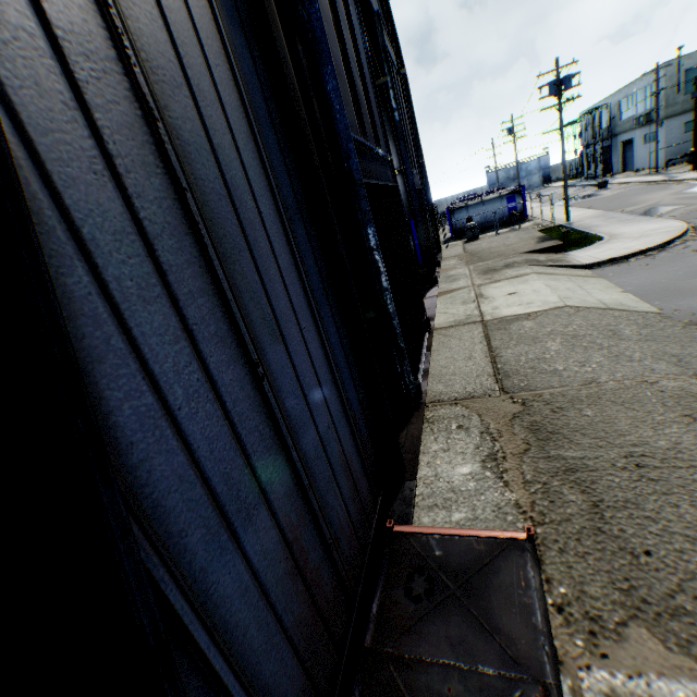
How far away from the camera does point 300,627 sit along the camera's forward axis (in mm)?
2557

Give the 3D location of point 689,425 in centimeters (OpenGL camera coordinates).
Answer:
(468, -105, -477)

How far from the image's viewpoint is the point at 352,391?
438cm

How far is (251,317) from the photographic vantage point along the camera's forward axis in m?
2.62

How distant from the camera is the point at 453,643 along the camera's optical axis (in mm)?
2252

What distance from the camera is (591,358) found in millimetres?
6957

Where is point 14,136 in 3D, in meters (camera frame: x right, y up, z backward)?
(-1.30, 0.83, -1.36)

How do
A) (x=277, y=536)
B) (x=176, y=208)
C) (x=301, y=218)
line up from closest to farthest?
(x=176, y=208)
(x=277, y=536)
(x=301, y=218)

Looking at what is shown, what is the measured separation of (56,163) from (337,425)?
302cm

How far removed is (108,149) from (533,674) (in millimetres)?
3657

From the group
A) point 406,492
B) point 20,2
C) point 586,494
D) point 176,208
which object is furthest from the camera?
point 406,492

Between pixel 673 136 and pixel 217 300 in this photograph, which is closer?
pixel 217 300

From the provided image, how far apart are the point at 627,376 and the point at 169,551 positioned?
7.31 meters

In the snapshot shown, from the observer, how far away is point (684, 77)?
35312 mm

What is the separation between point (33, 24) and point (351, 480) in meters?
3.98

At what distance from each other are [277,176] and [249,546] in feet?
10.4

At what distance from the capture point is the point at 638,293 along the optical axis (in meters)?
10.9

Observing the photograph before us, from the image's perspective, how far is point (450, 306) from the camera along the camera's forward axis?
41.8ft

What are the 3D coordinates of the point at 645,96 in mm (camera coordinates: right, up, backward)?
(33557, 28508, -39406)

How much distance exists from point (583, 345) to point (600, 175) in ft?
207

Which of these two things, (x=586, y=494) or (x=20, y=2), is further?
(x=586, y=494)

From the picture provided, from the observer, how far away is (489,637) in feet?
7.30

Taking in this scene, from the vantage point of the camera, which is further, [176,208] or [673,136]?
[673,136]
